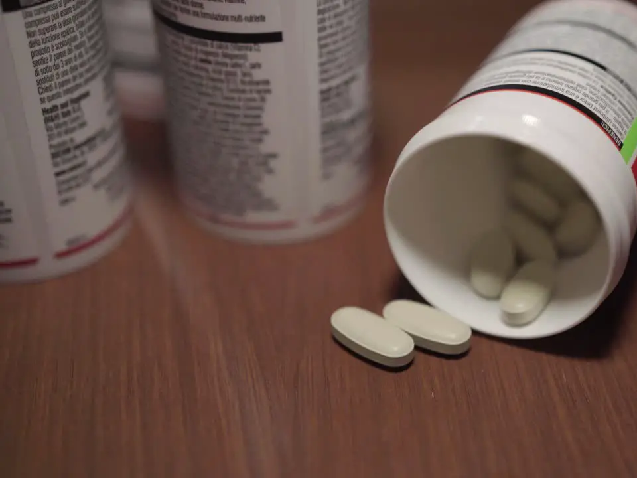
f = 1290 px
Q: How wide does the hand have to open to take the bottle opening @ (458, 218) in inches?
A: approx. 2.0 in
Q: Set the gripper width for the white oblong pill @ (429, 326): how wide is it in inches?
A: approx. 0.3 in
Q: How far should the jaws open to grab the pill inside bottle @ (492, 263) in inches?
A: approx. 0.4 in
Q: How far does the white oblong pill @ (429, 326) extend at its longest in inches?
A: approx. 0.7 in
